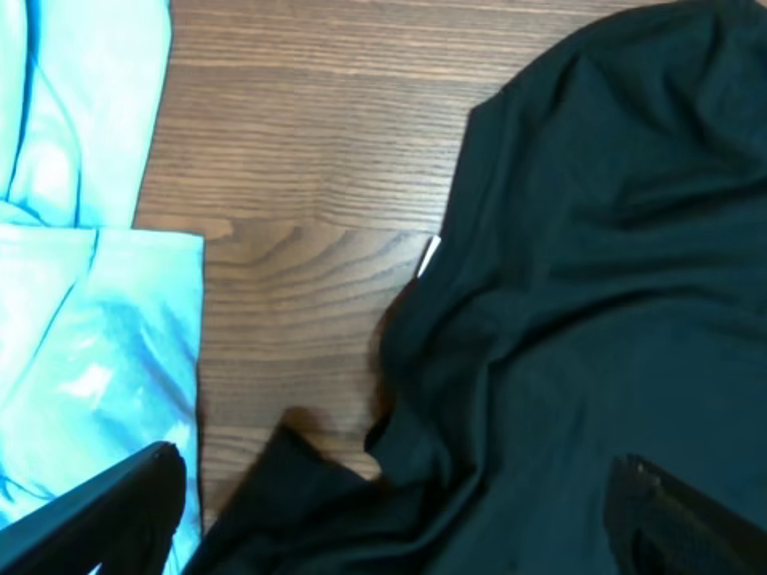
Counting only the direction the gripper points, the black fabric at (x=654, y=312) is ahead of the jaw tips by 20.3 centimeters.
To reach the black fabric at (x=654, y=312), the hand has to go right.
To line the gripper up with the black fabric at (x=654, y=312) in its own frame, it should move 15.4 centimeters right and 7.7 centimeters down.
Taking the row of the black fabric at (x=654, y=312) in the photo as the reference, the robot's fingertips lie below it.
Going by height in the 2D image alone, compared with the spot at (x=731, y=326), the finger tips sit lower.
